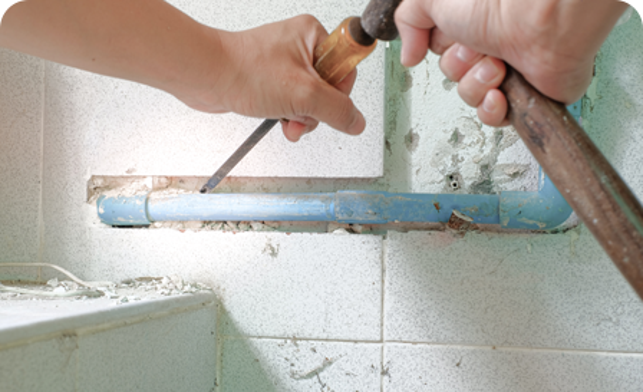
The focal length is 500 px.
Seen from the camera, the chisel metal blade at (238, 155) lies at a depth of 0.400 m.
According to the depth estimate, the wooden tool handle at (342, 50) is 0.307 m from the camera.
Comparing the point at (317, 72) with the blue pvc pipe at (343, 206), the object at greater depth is the blue pvc pipe at (343, 206).
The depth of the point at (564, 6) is 0.224 m.
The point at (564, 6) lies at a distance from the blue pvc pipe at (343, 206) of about 0.222 m.
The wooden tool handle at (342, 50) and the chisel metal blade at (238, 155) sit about 0.134 m from each other.
